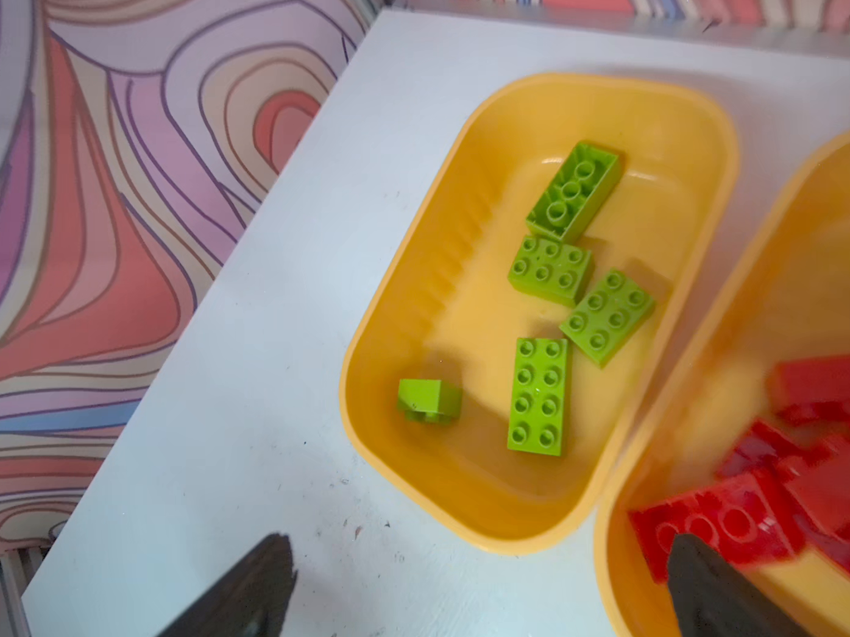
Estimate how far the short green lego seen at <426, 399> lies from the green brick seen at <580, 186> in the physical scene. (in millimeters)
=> 168
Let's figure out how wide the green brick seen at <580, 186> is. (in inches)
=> 1.5
